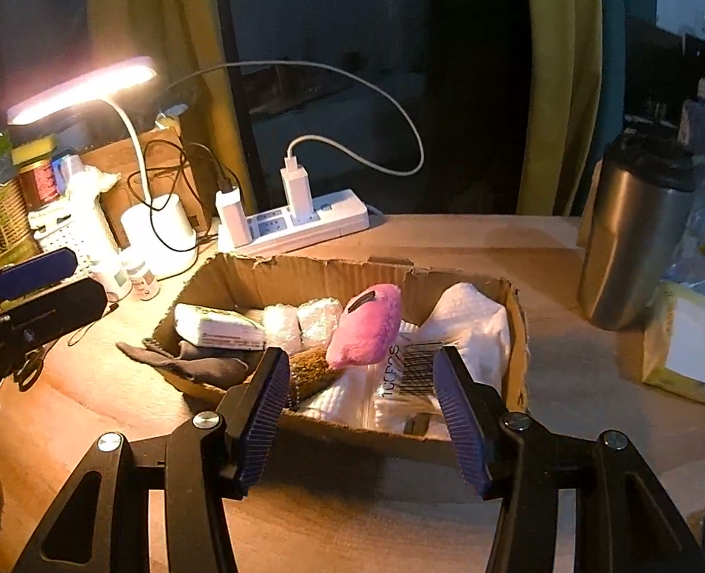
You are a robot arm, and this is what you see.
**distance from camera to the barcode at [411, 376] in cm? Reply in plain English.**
I'd estimate 21.3 cm.

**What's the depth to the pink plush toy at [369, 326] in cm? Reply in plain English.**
It's roughly 21.0 cm from the lens.

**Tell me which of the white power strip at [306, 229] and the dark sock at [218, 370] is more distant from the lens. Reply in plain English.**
My answer is the white power strip.

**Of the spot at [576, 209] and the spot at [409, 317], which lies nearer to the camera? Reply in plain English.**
The spot at [409, 317] sits closer.

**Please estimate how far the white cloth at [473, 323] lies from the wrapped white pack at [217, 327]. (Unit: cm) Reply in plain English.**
I get 18.5 cm.

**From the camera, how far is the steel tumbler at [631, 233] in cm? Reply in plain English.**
Its depth is about 19.9 cm.

